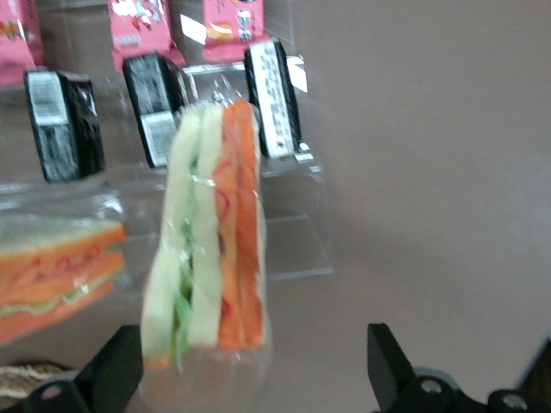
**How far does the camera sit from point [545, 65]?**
0.389 m

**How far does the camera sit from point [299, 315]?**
0.432 m

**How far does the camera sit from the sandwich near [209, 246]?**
0.183 m

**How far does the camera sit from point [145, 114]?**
0.248 m

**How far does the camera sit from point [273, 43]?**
0.241 m

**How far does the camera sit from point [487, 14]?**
0.377 m

